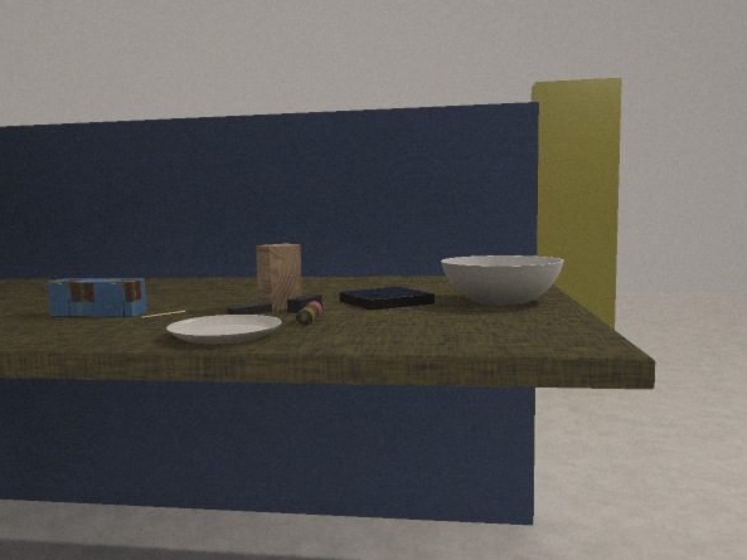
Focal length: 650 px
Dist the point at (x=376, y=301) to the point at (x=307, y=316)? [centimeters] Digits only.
14.5

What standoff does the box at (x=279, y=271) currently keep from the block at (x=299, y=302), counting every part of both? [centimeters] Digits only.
0.6

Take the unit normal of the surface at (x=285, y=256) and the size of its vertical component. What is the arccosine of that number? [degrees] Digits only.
90

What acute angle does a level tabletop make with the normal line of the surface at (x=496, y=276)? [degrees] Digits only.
21

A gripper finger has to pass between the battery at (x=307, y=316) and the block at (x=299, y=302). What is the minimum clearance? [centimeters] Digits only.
2.9

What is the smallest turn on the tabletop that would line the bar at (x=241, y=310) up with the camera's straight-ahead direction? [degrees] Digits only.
49

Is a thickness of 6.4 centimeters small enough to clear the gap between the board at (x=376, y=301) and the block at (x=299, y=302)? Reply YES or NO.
NO

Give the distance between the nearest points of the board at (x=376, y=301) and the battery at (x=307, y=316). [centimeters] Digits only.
7.9

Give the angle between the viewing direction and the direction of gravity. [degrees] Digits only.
83

